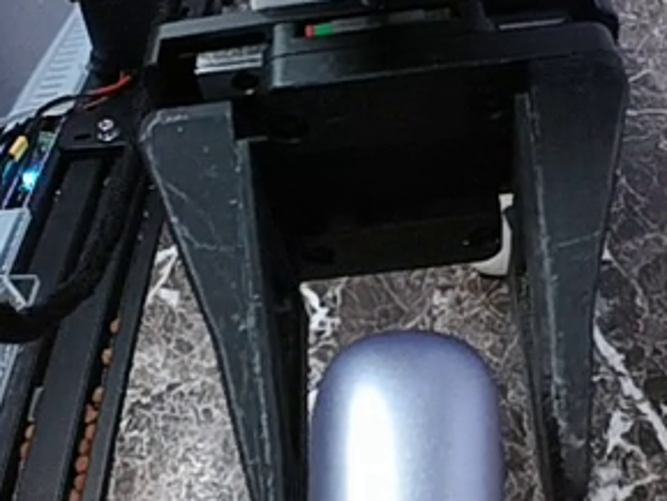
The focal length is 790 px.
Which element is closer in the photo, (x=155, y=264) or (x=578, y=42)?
(x=578, y=42)

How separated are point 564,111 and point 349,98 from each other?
0.041 metres

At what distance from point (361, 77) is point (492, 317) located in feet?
0.705

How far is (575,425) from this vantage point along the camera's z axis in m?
0.121

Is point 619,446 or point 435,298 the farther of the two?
point 435,298

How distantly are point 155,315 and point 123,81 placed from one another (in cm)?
18.7

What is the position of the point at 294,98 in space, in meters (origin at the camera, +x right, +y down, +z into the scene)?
(-0.008, -0.029, 0.149)

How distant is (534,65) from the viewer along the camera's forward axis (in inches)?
5.48

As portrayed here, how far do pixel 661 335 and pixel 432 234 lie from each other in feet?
0.612

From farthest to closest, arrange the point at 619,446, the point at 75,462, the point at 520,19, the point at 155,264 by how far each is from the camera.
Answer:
the point at 155,264 → the point at 75,462 → the point at 619,446 → the point at 520,19

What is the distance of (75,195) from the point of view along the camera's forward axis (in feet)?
1.416

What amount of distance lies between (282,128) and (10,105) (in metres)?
0.415

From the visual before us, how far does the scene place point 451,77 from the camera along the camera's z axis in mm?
145

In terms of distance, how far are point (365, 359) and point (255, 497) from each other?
0.113 ft

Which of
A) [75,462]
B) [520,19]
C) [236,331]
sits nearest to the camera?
[236,331]

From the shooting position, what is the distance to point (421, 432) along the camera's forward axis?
10.0cm

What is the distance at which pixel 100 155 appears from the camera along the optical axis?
1.480 feet

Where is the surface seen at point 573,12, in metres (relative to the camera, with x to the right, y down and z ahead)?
(0.050, -0.049, 0.154)

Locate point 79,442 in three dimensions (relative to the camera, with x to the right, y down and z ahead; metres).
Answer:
(-0.109, 0.083, 0.322)

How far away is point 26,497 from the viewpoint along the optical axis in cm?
30.2

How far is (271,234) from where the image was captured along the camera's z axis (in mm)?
149

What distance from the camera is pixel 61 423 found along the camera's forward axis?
325 mm

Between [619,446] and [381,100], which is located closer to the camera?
[381,100]
